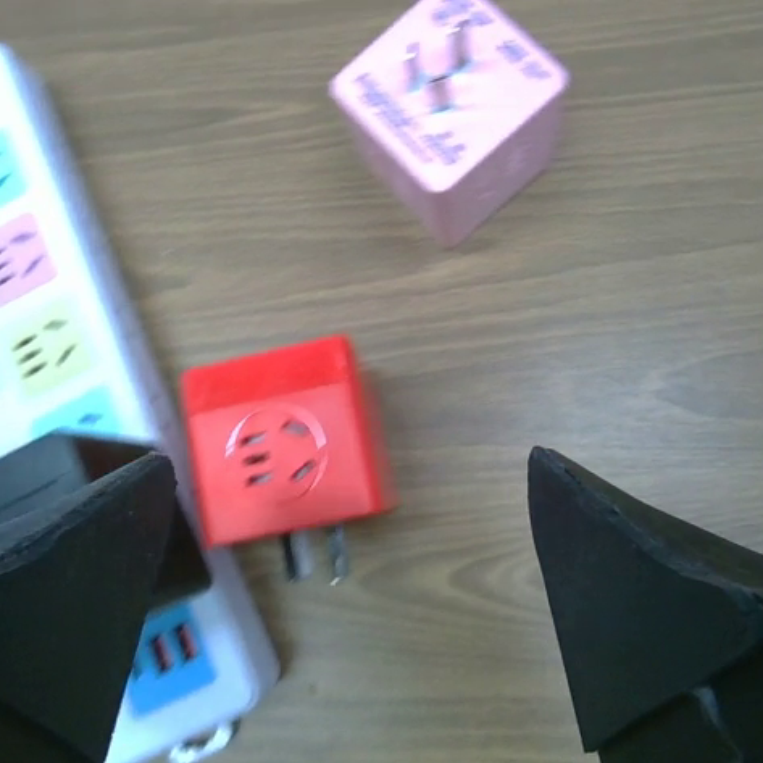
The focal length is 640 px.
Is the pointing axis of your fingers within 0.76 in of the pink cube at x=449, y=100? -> No
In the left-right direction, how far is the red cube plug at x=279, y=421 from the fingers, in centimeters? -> Left 2.3 cm
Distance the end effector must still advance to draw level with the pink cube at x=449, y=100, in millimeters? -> Approx. 130 mm
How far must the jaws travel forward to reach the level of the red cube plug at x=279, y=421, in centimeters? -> Approx. 4.0 cm
